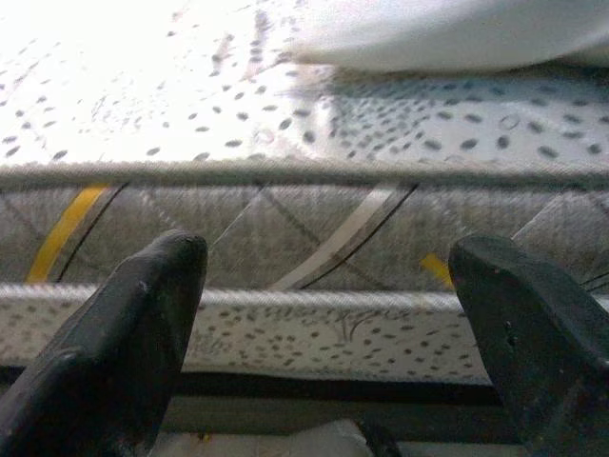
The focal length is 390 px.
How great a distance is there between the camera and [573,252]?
179 millimetres

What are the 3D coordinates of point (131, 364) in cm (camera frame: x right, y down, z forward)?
(-2.8, 2.2, 6.3)

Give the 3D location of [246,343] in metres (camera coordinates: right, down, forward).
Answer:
(-0.043, 0.080, 0.275)

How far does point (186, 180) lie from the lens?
190 mm

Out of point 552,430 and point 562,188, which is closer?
point 552,430

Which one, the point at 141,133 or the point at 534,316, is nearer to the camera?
the point at 534,316

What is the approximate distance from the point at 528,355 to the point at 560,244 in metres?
0.14

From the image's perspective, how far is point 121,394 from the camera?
0.199 ft

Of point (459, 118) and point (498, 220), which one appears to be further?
point (459, 118)

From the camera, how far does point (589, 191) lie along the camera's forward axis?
169 millimetres

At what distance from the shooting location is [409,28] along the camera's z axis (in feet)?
0.61

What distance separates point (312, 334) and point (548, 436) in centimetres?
19.9

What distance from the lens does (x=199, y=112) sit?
0.22 metres

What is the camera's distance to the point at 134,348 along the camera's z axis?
2.48 inches

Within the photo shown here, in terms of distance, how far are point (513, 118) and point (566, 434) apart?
175 mm

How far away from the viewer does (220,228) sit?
0.19m

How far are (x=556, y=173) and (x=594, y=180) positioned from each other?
1.6cm

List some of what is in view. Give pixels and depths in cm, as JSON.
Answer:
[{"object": "mattress", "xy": [314, 219], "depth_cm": 18.6}]
